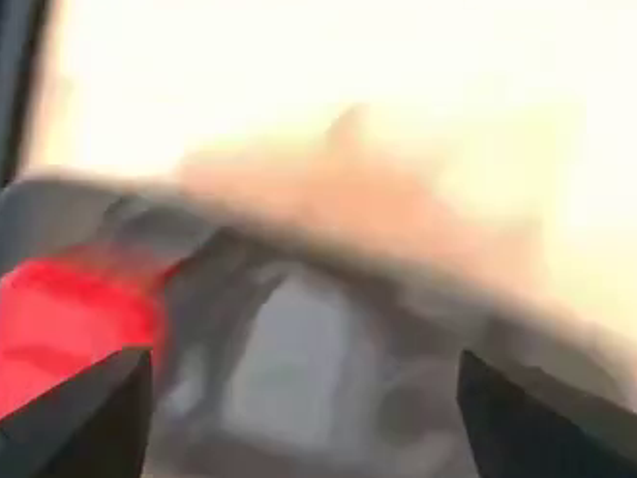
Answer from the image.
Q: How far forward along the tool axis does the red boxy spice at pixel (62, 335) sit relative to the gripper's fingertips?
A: 5.7 cm
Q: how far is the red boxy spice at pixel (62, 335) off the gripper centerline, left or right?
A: Left: 6.1 cm
